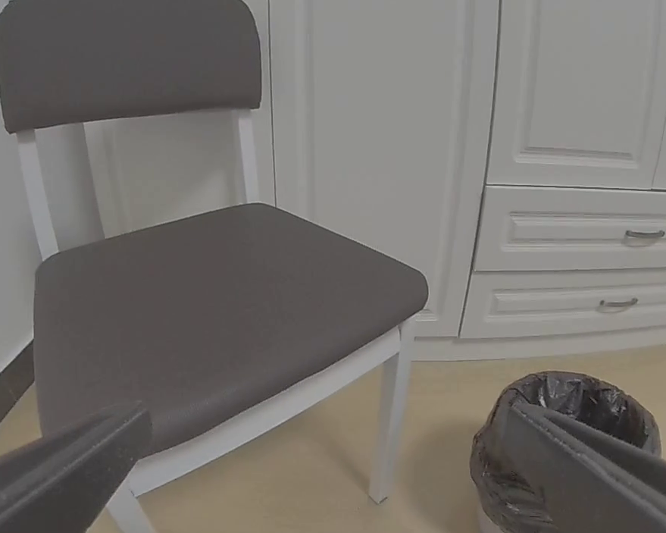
1. what depth is the point at (529, 89) at
Give it in centimeters. Just the number.
61.7
2. what depth is the point at (139, 252) at
Give it in centimeters. Just the number.
46.9
3. what depth is the point at (583, 320) at
Give it in centimeters. Just the number.
85.8
4. what depth is the point at (101, 434) at
Give it in centimeters. Just the number.
7.6
5. what depth is the point at (294, 473) at
Give it in centimeters. Just the number.
67.4
6. what depth is the point at (299, 118) at
Give it in centimeters. Just the number.
66.1
